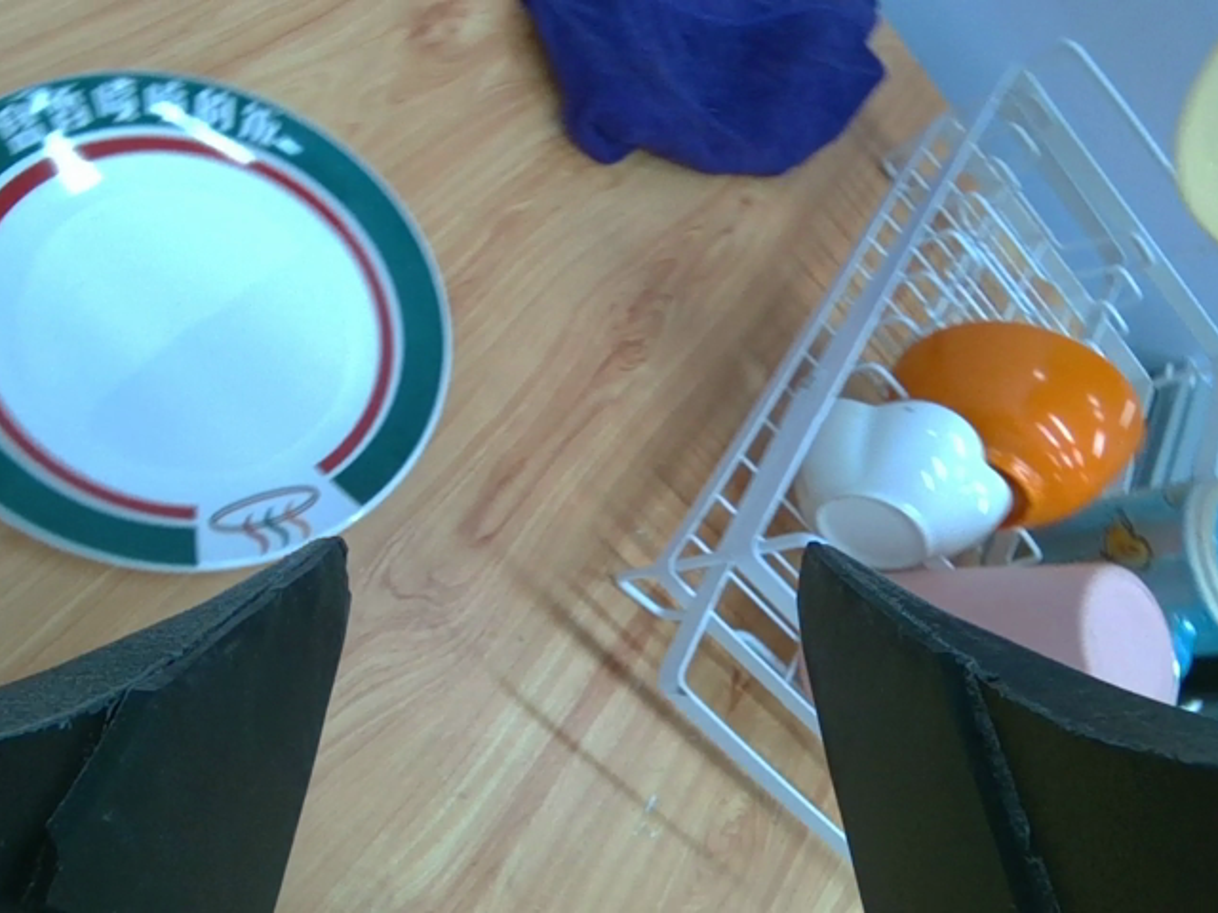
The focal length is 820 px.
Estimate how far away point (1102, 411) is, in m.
0.359
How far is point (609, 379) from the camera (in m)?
0.427
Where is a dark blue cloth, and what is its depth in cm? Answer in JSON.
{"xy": [726, 84], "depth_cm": 50.3}
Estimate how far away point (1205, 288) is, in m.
0.706
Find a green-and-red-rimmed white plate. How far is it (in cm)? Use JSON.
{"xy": [157, 299], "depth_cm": 31.6}
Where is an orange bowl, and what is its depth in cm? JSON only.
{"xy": [1051, 407], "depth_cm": 35.7}
